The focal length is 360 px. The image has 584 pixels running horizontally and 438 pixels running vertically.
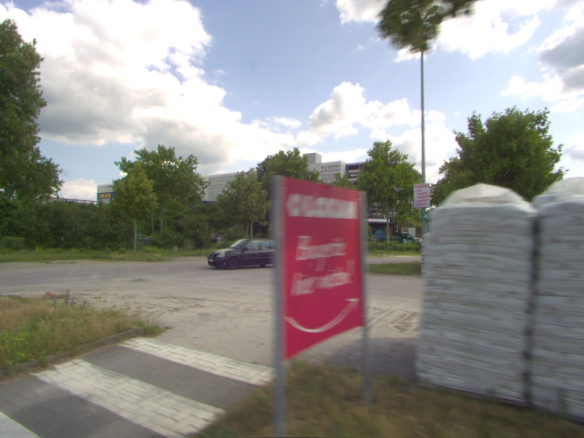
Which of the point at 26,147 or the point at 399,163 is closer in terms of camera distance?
the point at 26,147

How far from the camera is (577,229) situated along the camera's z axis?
2624mm

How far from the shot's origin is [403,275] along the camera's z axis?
46.0 feet

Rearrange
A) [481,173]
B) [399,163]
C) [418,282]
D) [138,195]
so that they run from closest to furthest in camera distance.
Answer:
[418,282] < [481,173] < [138,195] < [399,163]

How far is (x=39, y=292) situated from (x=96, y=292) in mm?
1205

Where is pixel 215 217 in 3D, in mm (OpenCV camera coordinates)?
(-15509, -250, 71885)

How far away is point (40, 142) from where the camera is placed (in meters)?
6.77

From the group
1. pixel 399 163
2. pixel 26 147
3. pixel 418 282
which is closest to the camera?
pixel 26 147

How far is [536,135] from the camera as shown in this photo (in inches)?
635

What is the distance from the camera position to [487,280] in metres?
2.92

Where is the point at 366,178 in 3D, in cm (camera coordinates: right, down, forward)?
(974, -509, 4715)

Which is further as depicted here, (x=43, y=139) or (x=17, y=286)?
(x=17, y=286)

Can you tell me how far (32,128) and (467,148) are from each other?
15912 mm

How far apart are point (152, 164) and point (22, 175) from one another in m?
10.9

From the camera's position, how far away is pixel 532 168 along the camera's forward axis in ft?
50.3

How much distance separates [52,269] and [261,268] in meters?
8.74

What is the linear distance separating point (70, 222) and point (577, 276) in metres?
31.1

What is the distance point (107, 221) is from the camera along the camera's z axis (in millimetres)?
27588

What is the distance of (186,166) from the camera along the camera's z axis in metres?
39.4

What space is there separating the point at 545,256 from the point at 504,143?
47.7 ft

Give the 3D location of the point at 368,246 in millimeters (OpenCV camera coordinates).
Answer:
(583, 204, 2730)

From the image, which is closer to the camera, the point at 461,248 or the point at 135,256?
the point at 461,248

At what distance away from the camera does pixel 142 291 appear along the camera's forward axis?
30.0 feet
